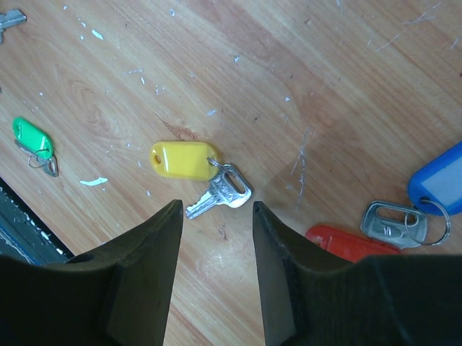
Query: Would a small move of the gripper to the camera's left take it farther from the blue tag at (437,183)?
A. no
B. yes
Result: B.
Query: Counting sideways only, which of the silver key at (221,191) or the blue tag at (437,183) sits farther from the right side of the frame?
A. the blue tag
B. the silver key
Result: B.
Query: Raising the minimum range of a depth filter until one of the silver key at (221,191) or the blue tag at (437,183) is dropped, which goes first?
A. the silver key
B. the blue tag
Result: B.
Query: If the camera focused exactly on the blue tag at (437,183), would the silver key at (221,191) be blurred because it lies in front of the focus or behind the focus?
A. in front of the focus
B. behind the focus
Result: B.
